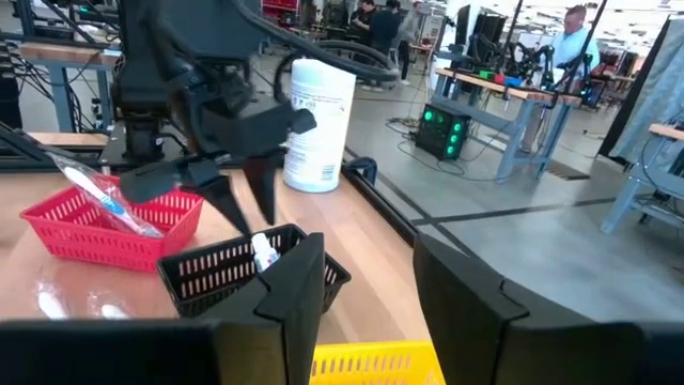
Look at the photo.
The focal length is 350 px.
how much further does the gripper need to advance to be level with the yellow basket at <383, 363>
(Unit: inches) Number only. 5
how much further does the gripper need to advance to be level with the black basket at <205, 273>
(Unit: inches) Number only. 8
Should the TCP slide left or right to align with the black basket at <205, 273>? left
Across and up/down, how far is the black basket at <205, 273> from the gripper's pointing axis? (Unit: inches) 6 to the left, 6 down
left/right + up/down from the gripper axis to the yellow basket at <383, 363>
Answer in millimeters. 25 to the right, 178 down
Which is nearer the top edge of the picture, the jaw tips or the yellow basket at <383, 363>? the jaw tips
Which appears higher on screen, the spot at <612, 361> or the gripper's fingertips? the gripper's fingertips
